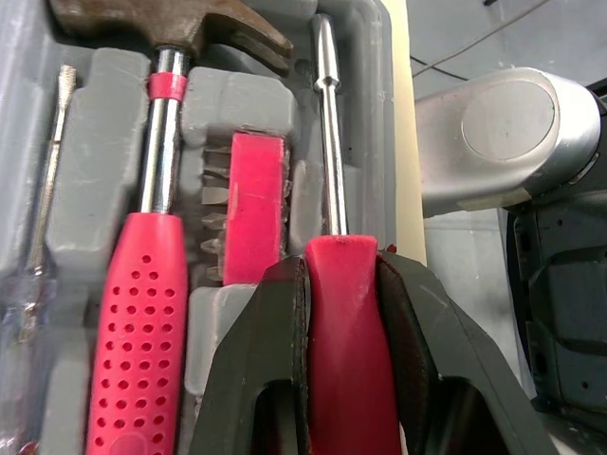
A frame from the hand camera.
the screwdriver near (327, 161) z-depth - 11.3 centimeters
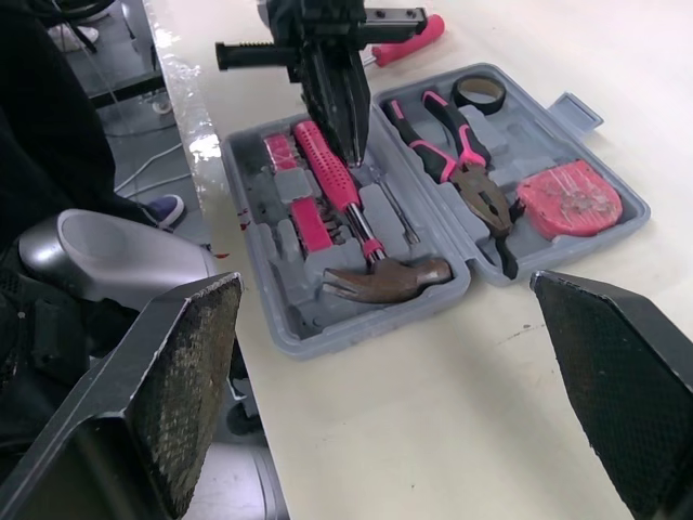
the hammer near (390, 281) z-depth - 25.0 centimeters
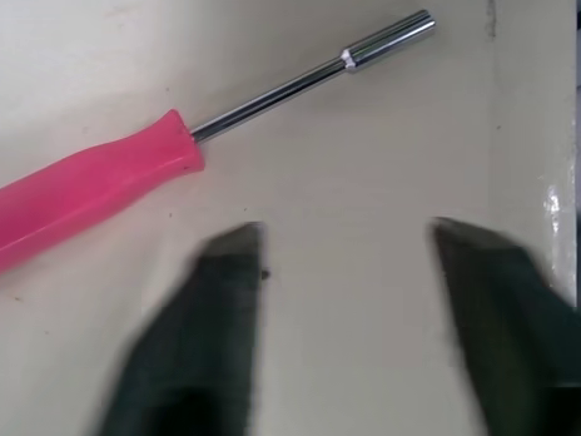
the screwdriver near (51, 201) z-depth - 13.7 centimeters
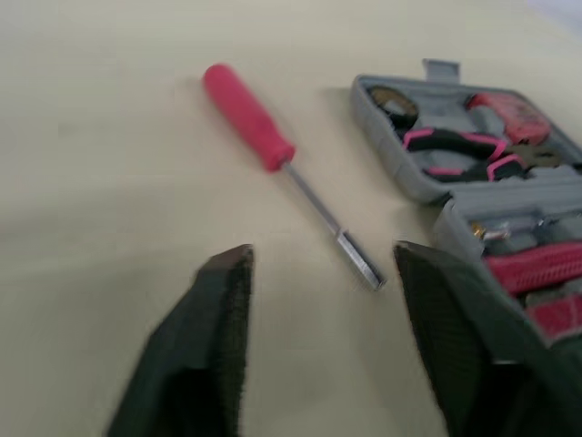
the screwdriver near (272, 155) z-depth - 18.7 centimeters
